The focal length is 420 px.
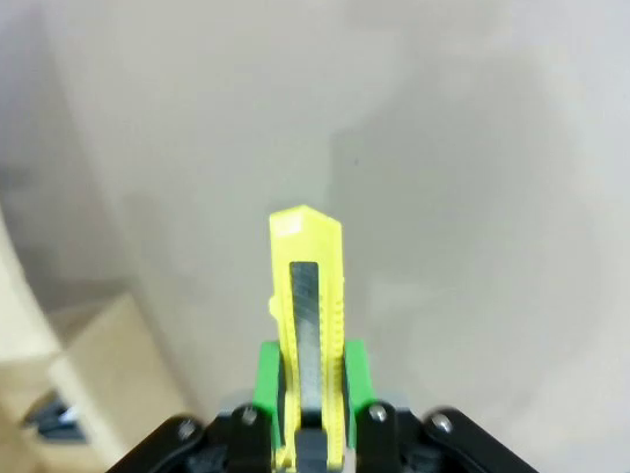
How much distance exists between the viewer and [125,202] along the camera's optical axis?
0.816 ft

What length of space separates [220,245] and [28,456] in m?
0.351

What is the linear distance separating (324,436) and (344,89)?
0.566 ft

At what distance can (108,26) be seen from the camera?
21.2 cm

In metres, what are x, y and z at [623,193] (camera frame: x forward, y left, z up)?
(0.226, -0.206, 0.030)

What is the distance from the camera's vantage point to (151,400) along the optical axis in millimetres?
255

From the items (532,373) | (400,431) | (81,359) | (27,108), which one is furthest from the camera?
(532,373)

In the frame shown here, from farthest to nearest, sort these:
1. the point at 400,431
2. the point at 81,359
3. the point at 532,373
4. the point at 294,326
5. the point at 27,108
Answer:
1. the point at 532,373
2. the point at 27,108
3. the point at 81,359
4. the point at 294,326
5. the point at 400,431

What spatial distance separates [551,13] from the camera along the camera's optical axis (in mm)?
195

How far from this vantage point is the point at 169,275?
0.263 m

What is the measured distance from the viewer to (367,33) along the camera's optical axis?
208 mm

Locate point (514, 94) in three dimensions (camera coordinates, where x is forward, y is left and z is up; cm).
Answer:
(21.3, -11.5, 8.2)

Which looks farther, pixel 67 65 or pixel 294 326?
pixel 67 65

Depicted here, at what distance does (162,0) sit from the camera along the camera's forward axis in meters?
0.206

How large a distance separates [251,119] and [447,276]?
0.493ft

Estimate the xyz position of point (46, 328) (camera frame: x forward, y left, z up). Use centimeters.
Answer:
(18.9, 14.3, -4.8)

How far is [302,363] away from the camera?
0.136 metres

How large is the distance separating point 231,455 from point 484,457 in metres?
0.061

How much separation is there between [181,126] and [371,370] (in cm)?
20.1

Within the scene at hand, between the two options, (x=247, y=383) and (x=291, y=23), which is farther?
(x=247, y=383)

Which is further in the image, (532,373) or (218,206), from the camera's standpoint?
(532,373)

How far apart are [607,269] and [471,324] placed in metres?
0.108

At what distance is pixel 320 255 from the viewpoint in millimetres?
127
